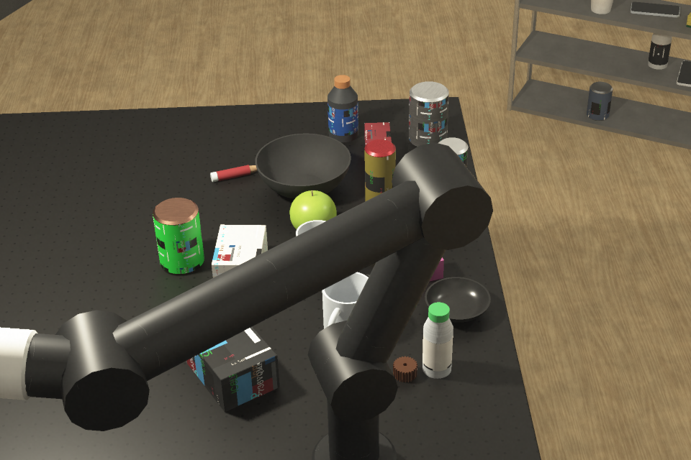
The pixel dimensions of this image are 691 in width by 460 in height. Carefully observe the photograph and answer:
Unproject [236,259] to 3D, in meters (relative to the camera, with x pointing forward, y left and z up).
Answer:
(1.835, 0.175, -0.048)

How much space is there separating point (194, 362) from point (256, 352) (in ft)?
0.343

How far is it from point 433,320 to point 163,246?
0.492m

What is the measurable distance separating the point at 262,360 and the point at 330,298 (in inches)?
6.01

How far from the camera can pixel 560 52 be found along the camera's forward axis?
12.306 feet

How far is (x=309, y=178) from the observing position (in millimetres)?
2104

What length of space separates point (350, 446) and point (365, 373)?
143mm

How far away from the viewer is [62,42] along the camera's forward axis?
432.4 cm

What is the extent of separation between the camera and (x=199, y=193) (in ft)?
6.825

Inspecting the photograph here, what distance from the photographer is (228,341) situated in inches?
65.55

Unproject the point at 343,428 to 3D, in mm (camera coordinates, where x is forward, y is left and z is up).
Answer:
(1447, 2, -251)

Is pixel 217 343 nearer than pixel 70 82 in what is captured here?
Yes

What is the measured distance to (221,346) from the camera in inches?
65.22

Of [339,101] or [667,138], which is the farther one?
[667,138]

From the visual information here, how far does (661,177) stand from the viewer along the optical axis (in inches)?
138.58

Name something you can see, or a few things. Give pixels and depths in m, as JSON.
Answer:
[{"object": "bowl", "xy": [303, 164], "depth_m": 2.127}, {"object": "can", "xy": [178, 236], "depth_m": 1.841}]

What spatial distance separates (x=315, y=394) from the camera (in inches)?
65.50

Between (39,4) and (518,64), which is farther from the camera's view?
(39,4)
